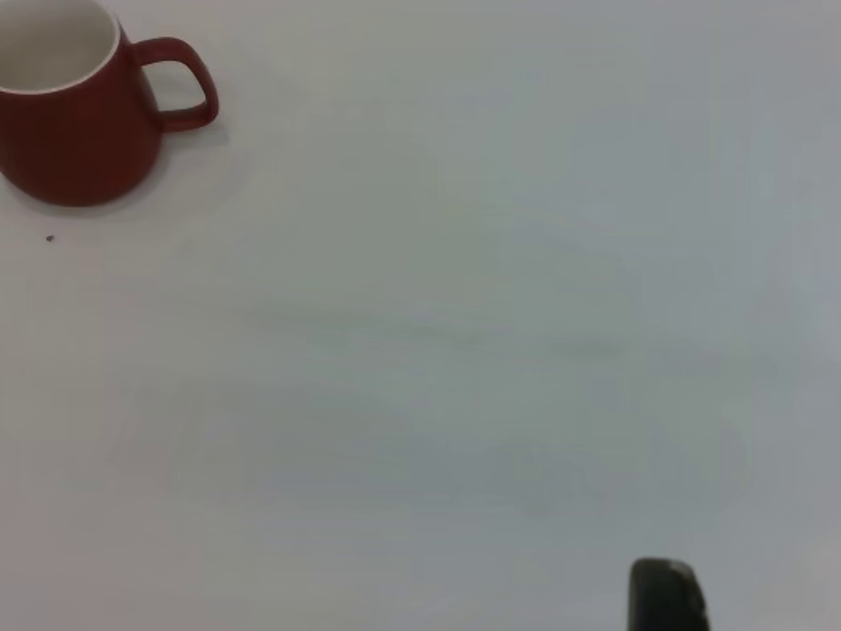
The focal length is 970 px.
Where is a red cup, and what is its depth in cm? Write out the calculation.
Location: (73, 111)
Opposite edges: (109, 12), (109, 201)
Span in the image = 201 − 12 = 189 px
True span ≈ 10.1 cm
Distance from the camera = focal length × true span ÷ span in the image = 970 × 10.1 ÷ 189 = 51.8 cm
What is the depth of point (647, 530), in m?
0.48
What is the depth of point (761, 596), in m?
0.47
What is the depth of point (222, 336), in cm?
52.4
